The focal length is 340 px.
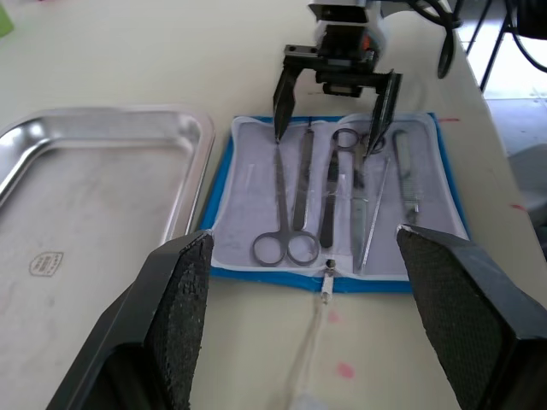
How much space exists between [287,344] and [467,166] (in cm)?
18.8

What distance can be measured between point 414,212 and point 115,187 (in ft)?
0.79

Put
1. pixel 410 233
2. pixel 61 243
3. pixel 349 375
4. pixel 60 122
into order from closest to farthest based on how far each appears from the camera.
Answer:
pixel 410 233, pixel 349 375, pixel 61 243, pixel 60 122

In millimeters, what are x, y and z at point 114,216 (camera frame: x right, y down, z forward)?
(-128, 10, 266)

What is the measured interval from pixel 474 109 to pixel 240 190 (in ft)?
0.71

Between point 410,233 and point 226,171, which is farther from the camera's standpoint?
point 226,171

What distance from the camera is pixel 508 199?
0.769 feet

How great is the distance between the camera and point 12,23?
20.20 inches

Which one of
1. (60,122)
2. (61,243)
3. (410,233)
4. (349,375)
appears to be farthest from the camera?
(60,122)

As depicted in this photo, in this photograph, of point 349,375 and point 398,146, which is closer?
point 349,375

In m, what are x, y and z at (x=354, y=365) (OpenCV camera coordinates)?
(0.043, 0.089, 0.183)

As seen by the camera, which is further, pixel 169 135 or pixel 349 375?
pixel 169 135

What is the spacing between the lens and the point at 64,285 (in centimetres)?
23.3

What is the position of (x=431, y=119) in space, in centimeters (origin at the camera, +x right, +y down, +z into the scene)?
(13.3, -7.3, 28.5)

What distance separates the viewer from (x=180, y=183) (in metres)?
0.27

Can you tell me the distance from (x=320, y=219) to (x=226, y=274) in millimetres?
76

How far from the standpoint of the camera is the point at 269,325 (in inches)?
7.89

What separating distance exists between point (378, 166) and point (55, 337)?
0.830 feet

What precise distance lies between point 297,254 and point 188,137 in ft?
0.51

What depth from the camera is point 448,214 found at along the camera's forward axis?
0.23m

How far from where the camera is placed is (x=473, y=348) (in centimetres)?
6.4

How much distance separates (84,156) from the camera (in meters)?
0.32

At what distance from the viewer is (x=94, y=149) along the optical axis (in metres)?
0.32
